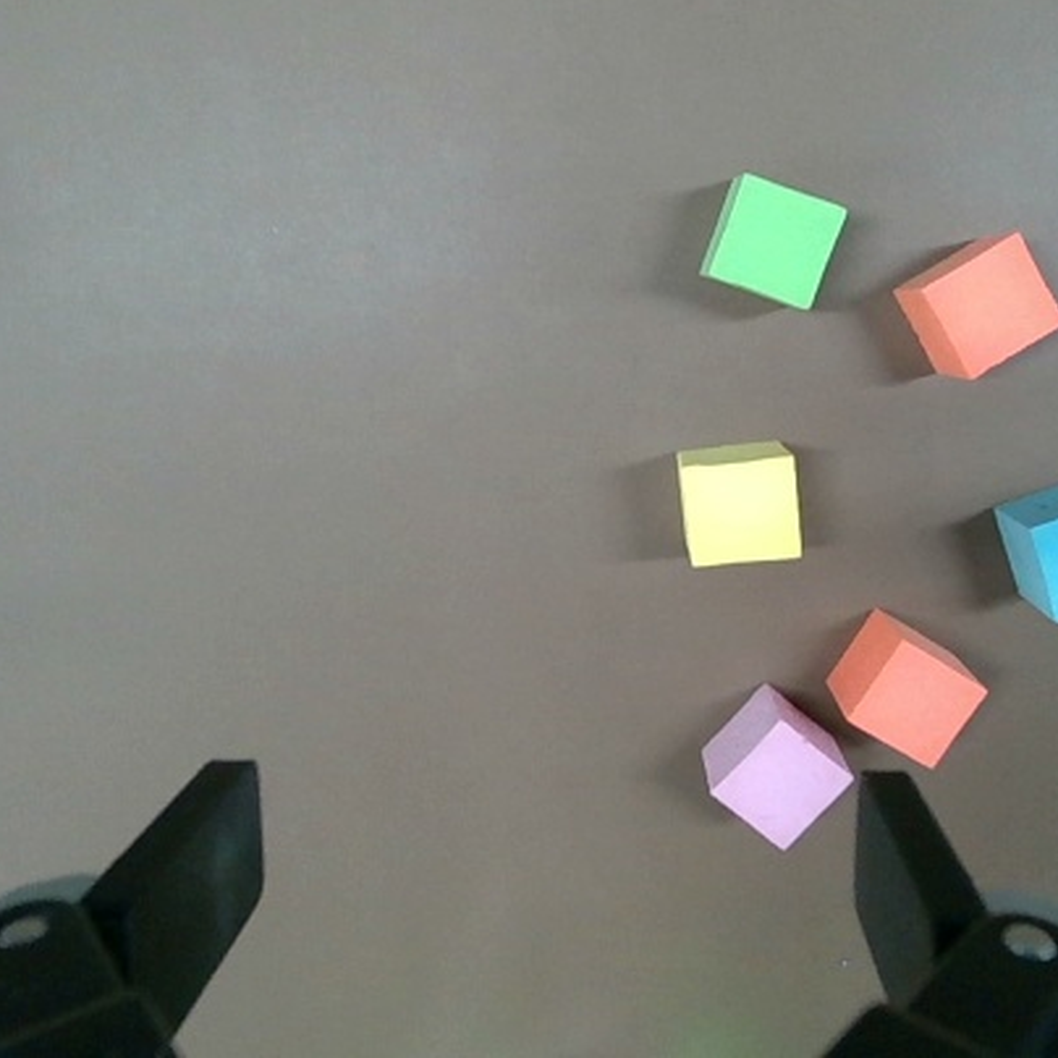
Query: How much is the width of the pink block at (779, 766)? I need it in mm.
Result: 78 mm
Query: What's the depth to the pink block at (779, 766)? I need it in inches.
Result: 23.8 in
